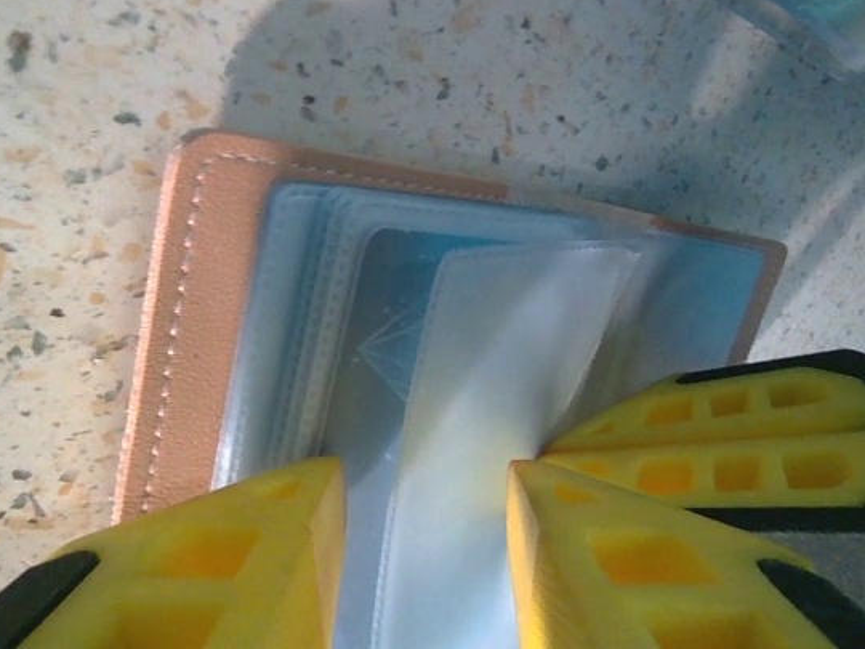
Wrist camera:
To aim at the teal credit card at (377,345), where should the TCP go, across and up or down? Answer in a sentence.
Move the gripper 0.8 cm left and 1.8 cm up.
The teal credit card at (377,345) is how far from the camera? Tell me briefly.
Looks like 9.7 cm.
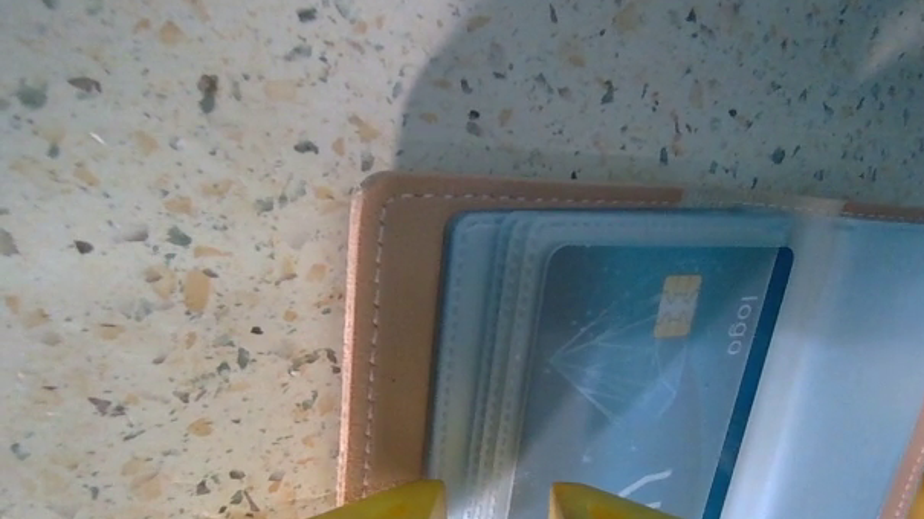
To aim at the blue-green credit card at (657,373), where should the TCP go, across and up or down? Answer in a sentence.
Move the gripper 2.7 cm right and 1.5 cm up.
The blue-green credit card at (657,373) is how far from the camera? Tell me briefly.
Looks like 10.0 cm.
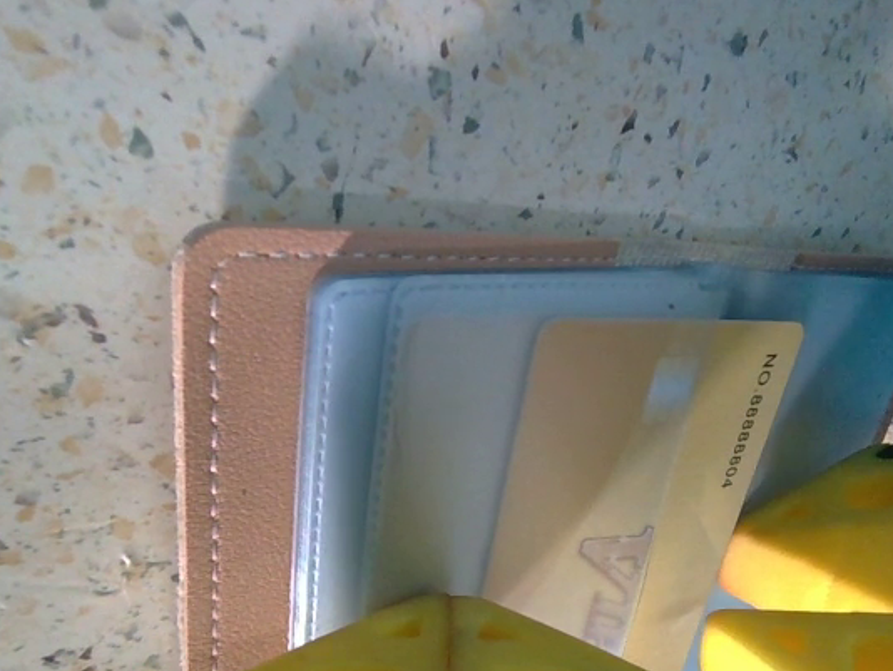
To aim at the flat brown leather-like card holder at (248,479), where should the TCP go, across and up or down? Answer in a sentence.
Move the gripper 2.4 cm left and 2.8 cm up.
The flat brown leather-like card holder at (248,479) is how far from the camera? Tell me briefly.
Looks like 7.8 cm.
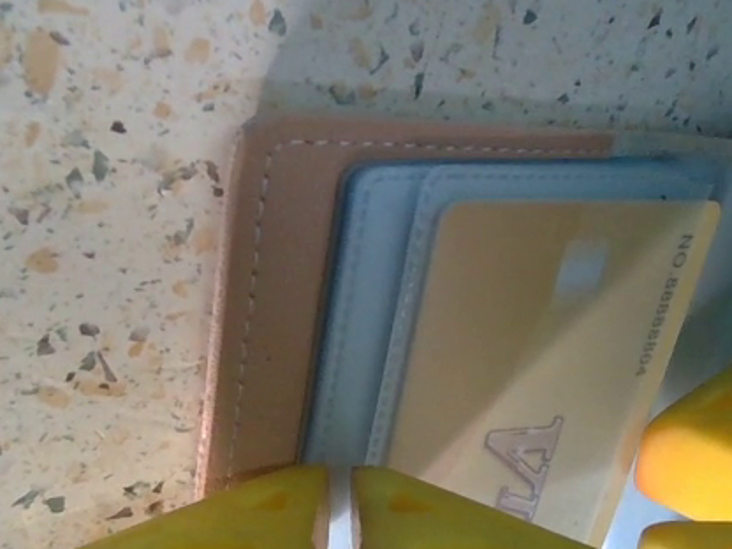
To aim at the card holder at (266,307), where should the TCP go, across and up or down? Answer in a sentence.
Move the gripper 0.9 cm left and 2.9 cm up.
The card holder at (266,307) is how far from the camera? Tell me briefly.
Looks like 8.2 cm.
